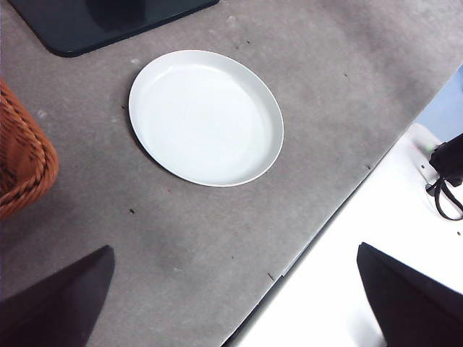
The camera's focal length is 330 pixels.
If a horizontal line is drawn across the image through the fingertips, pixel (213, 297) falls below it.
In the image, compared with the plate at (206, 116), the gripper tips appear lower.
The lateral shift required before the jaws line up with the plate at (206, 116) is 3.8 cm to the left.
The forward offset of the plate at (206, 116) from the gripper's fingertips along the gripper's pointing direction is 29.4 cm.
